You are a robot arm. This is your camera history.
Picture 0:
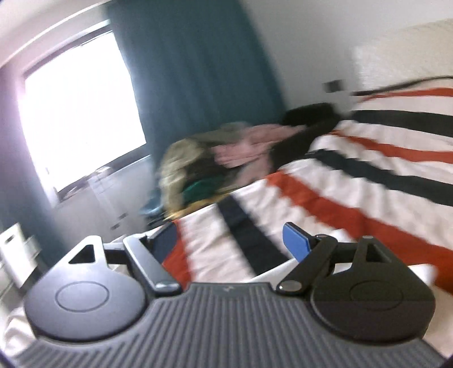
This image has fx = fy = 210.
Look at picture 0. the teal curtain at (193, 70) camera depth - 165 centimetres
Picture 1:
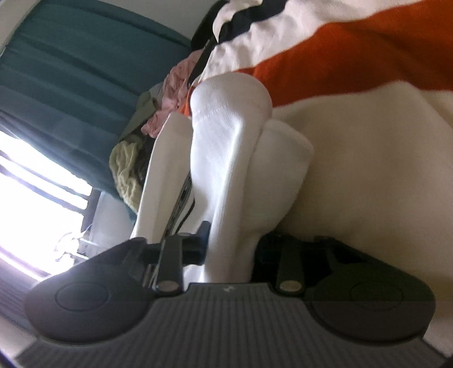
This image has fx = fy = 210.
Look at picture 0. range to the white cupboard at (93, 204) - 160 centimetres
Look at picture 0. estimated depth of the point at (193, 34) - 159 centimetres
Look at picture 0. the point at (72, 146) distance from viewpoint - 160 centimetres
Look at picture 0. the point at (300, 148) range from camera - 122 centimetres
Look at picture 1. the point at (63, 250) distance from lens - 105 centimetres
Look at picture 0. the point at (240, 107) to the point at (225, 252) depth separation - 136 centimetres
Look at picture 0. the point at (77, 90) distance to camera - 153 centimetres
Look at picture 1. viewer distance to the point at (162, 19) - 128 centimetres
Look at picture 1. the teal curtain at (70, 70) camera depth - 112 centimetres
